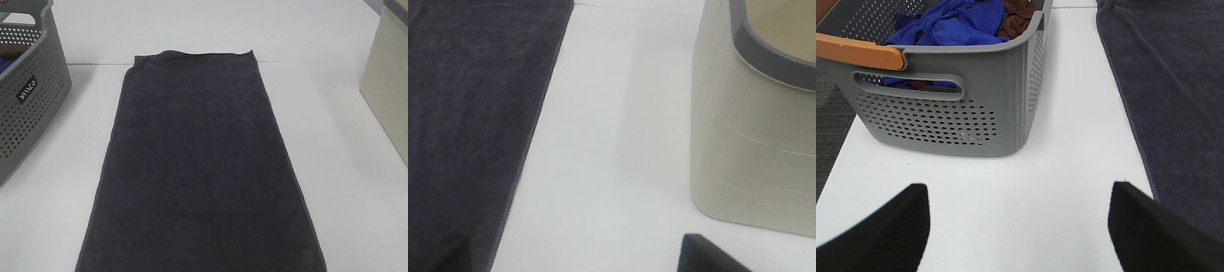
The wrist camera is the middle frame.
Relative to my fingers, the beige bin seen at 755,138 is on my right.
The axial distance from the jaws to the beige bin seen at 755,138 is 183 millimeters.
